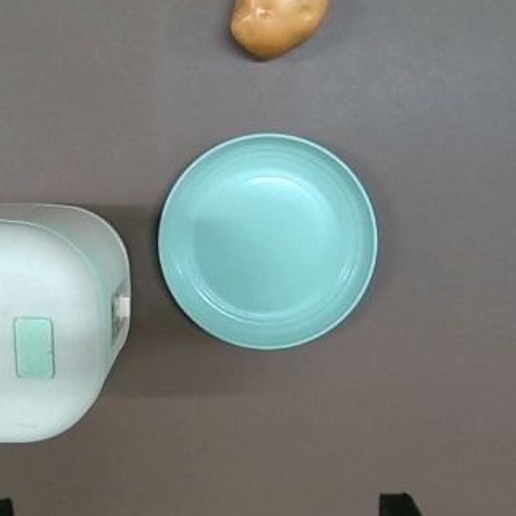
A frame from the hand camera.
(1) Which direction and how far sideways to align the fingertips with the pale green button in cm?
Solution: left 13 centimetres
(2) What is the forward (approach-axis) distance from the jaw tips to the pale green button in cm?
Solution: around 26 centimetres
